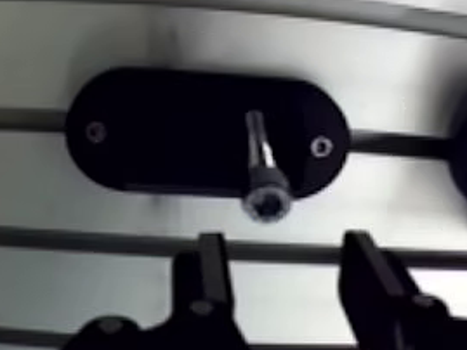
Prompt: What's the span of the small black holder @ column 190, row 134 along its longest direction? A rough figure will do. Tell me briefly.
Response: It's about 4 inches long.

Prompt: Say the depth of the small black holder @ column 190, row 134. A rough figure will do. Tell me briefly.
Response: About 9 inches.

Prompt: Is the breadth of the small black holder @ column 190, row 134 smaller than 0.9 inches?
Response: no

